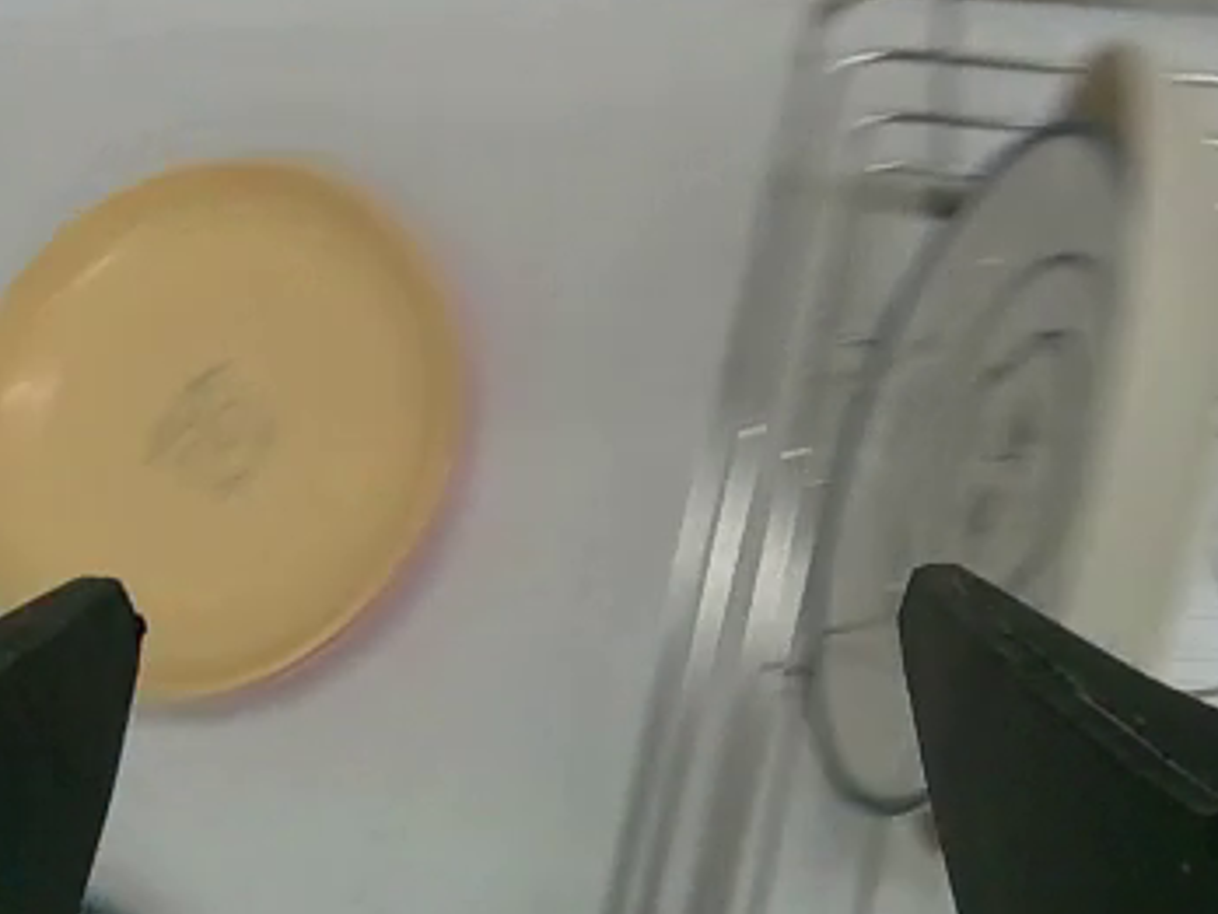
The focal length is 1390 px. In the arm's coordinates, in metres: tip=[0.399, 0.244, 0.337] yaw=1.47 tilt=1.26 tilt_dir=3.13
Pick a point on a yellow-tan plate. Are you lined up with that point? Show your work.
Yellow-tan plate: at (211, 400)
Going straight down, the gripper lands at: (820, 831)
Error right in the picture ~ -0.207 m
Error up in the picture ~ 0.157 m
Picture right, in the arm's axes = (cos(yaw), sin(yaw)) = (cos(1.47), sin(1.47)) = (0.101, 0.995)
Picture up, in the arm's axes = (-sin(yaw), cos(yaw)) = (-0.995, 0.101)
Move = error right * picture right + error up * picture up = -0.207 * (0.101, 0.995) + 0.157 * (-0.995, 0.101) = (-0.177, -0.190) m
New position = tip + move = (0.399, 0.244) + (-0.177, -0.190) = (0.222, 0.054) m
Length of the move = sqrt((-0.177)**2 + (-0.190)**2) = 0.260 m
Lined up (within 0.02 m)? 0.260 >= 0.02, so no
